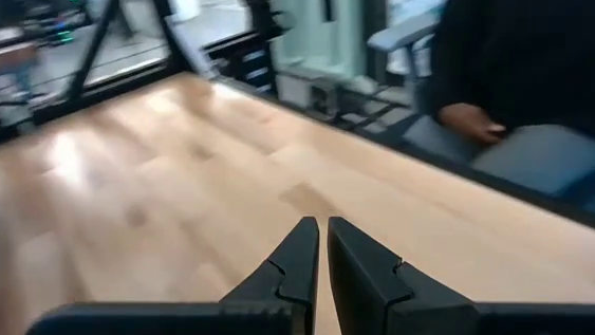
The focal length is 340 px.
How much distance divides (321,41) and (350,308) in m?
3.376

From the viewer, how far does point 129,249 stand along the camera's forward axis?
318mm

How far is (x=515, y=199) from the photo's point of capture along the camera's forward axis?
305 millimetres

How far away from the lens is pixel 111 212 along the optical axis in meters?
0.373

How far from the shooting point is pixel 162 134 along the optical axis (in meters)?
0.519

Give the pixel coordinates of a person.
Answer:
[549,55]

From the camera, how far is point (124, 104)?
2.166 feet

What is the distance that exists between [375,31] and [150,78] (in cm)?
216.0

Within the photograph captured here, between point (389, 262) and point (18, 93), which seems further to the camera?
point (18, 93)

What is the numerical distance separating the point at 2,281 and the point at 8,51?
0.354m

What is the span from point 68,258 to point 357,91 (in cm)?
264.0

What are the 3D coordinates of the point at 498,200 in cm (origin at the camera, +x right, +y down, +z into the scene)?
(18.1, 3.0, 30.6)

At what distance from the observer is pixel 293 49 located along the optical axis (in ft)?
11.531

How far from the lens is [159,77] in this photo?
0.740 metres

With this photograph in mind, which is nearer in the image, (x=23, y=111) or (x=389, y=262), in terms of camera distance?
(x=389, y=262)

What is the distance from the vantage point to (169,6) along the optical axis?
0.700 metres

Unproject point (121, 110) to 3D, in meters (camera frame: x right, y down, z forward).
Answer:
(-0.326, -0.105, 0.630)

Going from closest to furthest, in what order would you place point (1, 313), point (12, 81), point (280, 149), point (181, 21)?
1. point (1, 313)
2. point (280, 149)
3. point (12, 81)
4. point (181, 21)
